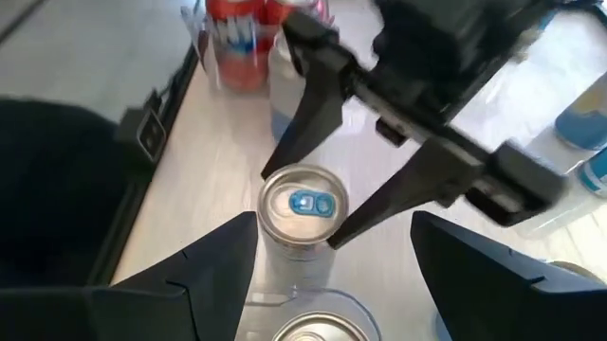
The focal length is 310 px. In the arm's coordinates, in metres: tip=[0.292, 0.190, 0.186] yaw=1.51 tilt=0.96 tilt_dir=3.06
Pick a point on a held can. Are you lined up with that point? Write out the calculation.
Held can: pixel (299, 210)
Spot straight below the gripper: (312, 318)
Error right in the image ≈ -0.014 m
Error up in the image ≈ 0.029 m
Image right, in the arm's axes = (cos(yaw), sin(yaw)) = (cos(1.51), sin(1.51)) = (0.061, 0.998)
Image up, in the arm's axes = (-sin(yaw), cos(yaw)) = (-0.998, 0.061)
Move = error right * image right + error up * image up = -0.014 * (0.061, 0.998) + 0.029 * (-0.998, 0.061) = (-0.030, -0.012) m
New position = tip + move = (0.292, 0.190) + (-0.030, -0.012) = (0.262, 0.178) m
Length of the move = sqrt((-0.030)^2 + (-0.012)^2) = 0.032 m
Lined up (within 0.02 m)? 0.032 >= 0.02, so no
